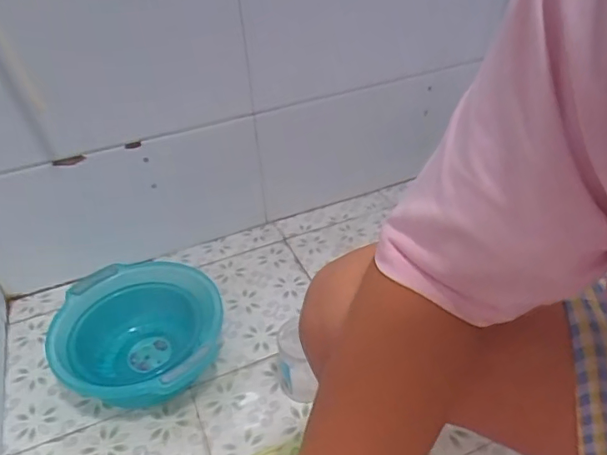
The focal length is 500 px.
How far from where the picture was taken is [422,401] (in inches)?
11.17

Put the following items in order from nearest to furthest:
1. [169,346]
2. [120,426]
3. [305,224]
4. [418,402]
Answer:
1. [418,402]
2. [120,426]
3. [169,346]
4. [305,224]

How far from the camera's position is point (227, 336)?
0.968 meters

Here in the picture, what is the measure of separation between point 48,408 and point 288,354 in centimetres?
45.4

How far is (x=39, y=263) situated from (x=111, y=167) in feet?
1.182

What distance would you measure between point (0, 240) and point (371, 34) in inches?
36.76

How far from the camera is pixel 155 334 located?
3.234 feet

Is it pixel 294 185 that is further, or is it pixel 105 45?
pixel 294 185

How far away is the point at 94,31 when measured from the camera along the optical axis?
1.964 feet

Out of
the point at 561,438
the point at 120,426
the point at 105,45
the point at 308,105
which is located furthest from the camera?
the point at 308,105

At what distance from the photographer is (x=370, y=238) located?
120.2cm

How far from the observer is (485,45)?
1.245 meters

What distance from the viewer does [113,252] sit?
1.305m

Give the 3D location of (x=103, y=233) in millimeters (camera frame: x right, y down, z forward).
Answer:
(-495, 16, 1236)

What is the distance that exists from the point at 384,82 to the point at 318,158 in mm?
238

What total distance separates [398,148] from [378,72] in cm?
22.6

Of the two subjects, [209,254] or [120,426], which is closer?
[120,426]

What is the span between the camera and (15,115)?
36.38 inches

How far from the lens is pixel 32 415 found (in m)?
0.872

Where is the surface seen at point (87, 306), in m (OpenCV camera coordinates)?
(-0.410, 0.150, 0.947)

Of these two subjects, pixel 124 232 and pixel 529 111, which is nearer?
pixel 529 111

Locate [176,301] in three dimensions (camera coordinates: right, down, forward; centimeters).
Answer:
(-25.5, 14.8, 100.0)

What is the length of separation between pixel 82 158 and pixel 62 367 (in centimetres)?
41.8
